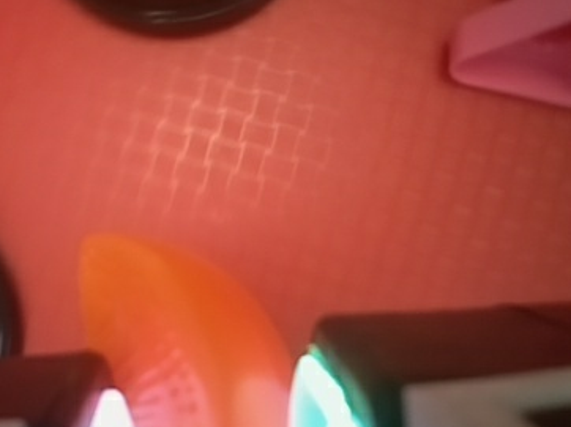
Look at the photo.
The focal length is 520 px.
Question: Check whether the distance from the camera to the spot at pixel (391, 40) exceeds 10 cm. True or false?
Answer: true

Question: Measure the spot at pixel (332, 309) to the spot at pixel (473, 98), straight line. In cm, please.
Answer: I'd say 7.9 cm.

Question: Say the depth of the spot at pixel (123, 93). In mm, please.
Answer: Estimated at 153 mm.

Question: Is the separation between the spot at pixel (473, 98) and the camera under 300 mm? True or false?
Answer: true

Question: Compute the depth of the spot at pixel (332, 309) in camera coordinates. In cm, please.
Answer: Around 16.3 cm.

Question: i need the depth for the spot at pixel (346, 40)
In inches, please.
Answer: That's 6.4 in.

